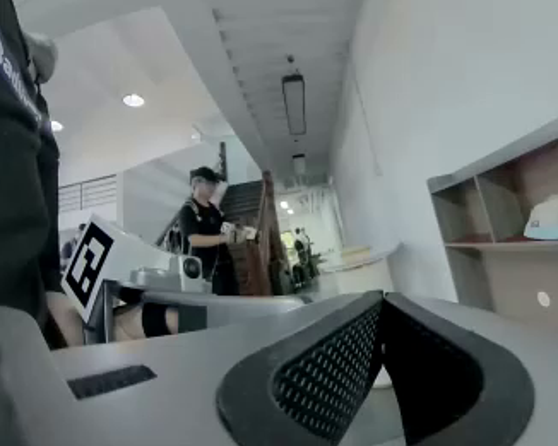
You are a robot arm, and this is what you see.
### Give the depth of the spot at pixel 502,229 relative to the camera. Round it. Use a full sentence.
The z-distance from the camera to the spot at pixel 502,229 is 54 cm.

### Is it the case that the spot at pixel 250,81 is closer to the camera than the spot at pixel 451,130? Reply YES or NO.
NO.

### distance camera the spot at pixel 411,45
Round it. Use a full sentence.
Along the camera's viewing axis, the spot at pixel 411,45 is 93 cm out.

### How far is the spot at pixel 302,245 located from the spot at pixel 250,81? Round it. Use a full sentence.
Measured point to point, the spot at pixel 302,245 and the spot at pixel 250,81 are 297 cm apart.

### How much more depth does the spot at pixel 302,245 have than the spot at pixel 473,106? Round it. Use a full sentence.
The offset in depth of the spot at pixel 302,245 relative to the spot at pixel 473,106 is 410 cm.

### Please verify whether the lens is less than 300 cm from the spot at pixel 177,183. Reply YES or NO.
NO.

